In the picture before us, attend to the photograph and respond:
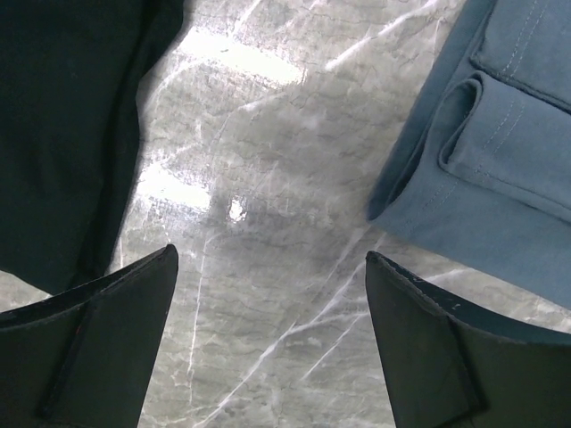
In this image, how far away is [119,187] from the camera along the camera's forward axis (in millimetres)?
177

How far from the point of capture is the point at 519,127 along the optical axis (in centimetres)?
17.1

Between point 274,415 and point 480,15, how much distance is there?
25.7cm

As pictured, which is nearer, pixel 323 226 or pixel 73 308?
pixel 73 308

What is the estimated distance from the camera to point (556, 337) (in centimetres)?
6.3

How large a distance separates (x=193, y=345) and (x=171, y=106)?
0.14 m

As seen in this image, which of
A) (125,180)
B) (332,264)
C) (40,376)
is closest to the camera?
(40,376)

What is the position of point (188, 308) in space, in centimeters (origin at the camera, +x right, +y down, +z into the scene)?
(-5.7, 5.6, 20.9)

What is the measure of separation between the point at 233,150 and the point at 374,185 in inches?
2.99

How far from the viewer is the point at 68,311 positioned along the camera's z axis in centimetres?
7.9

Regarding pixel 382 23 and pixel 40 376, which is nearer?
pixel 40 376

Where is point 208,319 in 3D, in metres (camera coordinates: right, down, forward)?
(-0.046, 0.063, 0.211)

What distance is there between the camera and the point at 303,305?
20.7cm

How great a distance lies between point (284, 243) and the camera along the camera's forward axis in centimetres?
19.6

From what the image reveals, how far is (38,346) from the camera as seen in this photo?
66 mm

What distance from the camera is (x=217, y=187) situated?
18.7 cm

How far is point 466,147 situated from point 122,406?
18.1 cm
